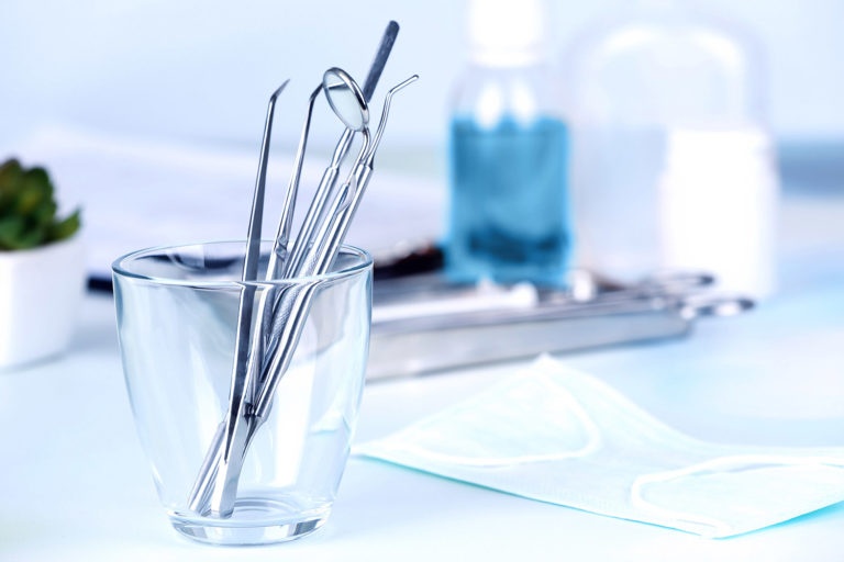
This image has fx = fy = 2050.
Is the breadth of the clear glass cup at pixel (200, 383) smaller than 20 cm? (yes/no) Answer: Yes.
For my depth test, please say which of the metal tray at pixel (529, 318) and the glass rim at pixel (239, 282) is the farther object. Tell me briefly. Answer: Farther: the metal tray
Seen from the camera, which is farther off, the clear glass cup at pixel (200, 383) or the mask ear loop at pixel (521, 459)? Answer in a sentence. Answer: That's the mask ear loop.
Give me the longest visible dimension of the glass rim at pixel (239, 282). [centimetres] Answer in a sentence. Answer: I'd put the glass rim at pixel (239, 282) at 8.4 cm.
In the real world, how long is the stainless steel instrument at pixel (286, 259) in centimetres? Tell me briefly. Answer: 16.6 cm end to end.
